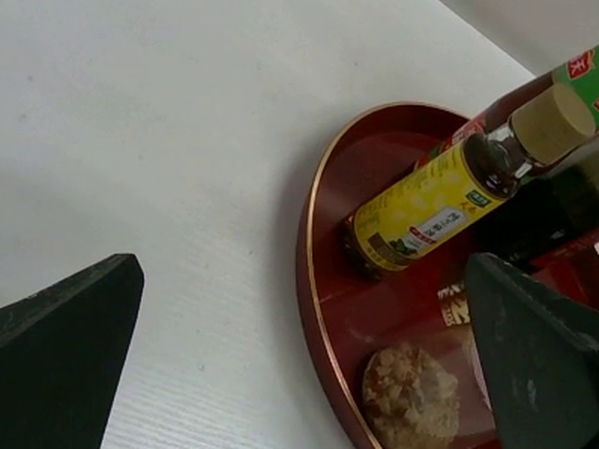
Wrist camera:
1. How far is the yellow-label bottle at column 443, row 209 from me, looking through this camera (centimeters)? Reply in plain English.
29.2 cm or so.
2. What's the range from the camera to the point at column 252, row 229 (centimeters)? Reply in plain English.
About 32.3 cm.
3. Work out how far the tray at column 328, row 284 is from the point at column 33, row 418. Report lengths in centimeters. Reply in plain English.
My estimate is 24.0 cm.
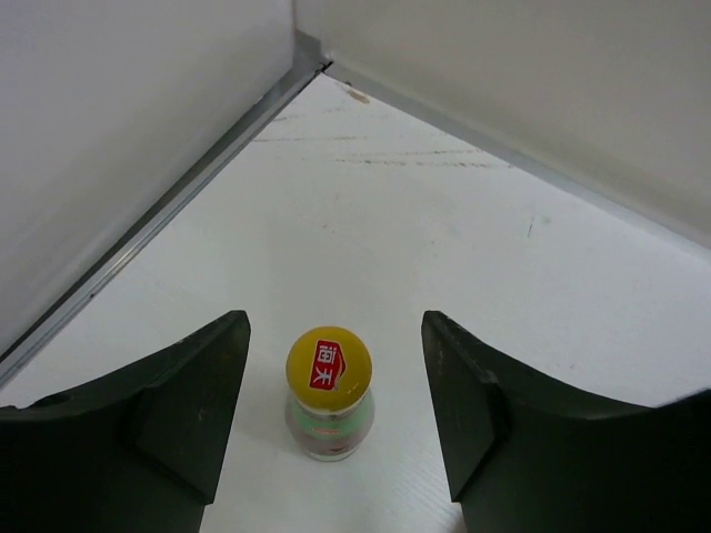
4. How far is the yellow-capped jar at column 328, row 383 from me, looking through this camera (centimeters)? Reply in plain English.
16.2 cm or so.
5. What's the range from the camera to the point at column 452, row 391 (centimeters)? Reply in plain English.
About 10.8 cm.
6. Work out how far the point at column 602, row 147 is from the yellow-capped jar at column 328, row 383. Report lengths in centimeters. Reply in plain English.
My estimate is 41.0 cm.
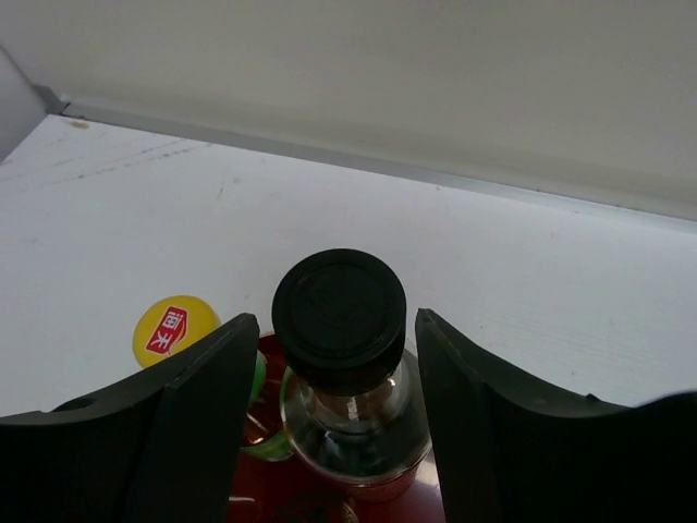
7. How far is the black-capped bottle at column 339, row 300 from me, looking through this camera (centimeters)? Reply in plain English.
11.1 cm or so.
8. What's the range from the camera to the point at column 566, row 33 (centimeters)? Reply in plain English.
About 31.0 cm.
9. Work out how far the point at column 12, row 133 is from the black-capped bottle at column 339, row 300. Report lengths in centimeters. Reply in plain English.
My estimate is 69.3 cm.
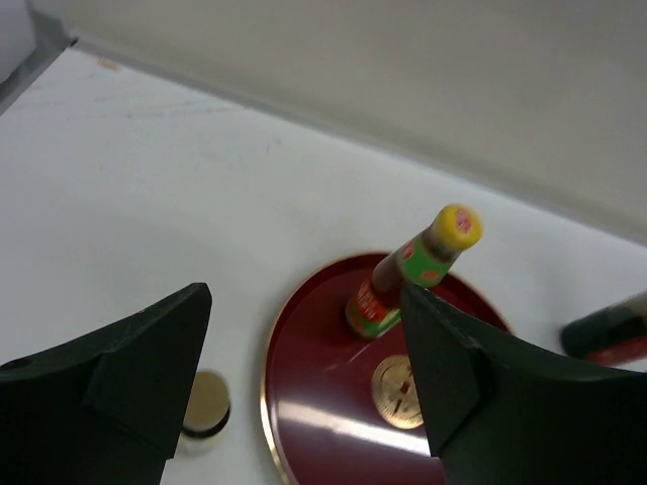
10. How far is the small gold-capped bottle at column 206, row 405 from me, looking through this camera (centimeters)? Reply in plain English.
21.3 cm or so.
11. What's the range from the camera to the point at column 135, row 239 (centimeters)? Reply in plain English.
About 40.8 cm.
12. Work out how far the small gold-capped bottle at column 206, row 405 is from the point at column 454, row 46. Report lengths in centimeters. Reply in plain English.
My estimate is 47.4 cm.
